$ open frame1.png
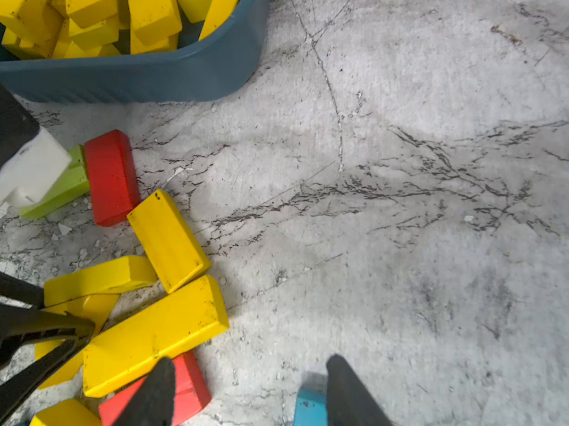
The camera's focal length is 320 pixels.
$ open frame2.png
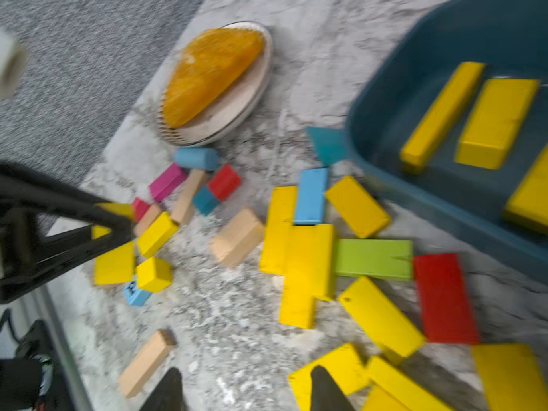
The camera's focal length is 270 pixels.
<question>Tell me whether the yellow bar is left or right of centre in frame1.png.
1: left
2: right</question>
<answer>1</answer>
